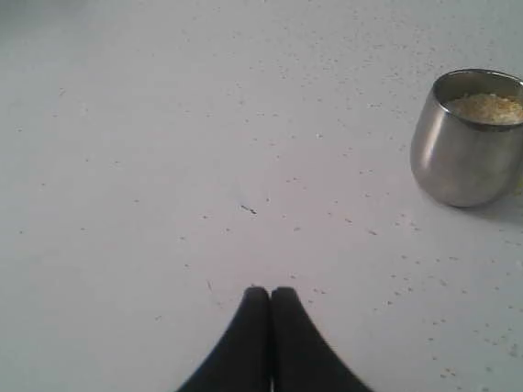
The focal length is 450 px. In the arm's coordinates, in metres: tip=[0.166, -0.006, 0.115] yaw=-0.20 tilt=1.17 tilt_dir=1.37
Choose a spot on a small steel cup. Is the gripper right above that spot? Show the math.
Small steel cup: pixel (467, 162)
Spot straight below the gripper: below the image
Error right in the image ≈ 0.130 m
Error up in the image ≈ 0.163 m
Image right, in the arm's axes = (cos(yaw), sin(yaw)) = (cos(-0.20), sin(-0.20)) = (0.980, -0.199)
Image up, in the arm's axes = (-sin(yaw), cos(yaw)) = (0.199, 0.980)
Move = error right · image right + error up · image up = 0.130 · (0.980, -0.199) + 0.163 · (0.199, 0.980) = (0.160, 0.134) m
Goal = tip + move = (0.166, -0.006) + (0.160, 0.134) = (0.326, 0.128) m
Length of the move = √(0.160² + 0.134²) = 0.209 m
Lined up (within 0.02 m)? 0.209 ≥ 0.02, so no
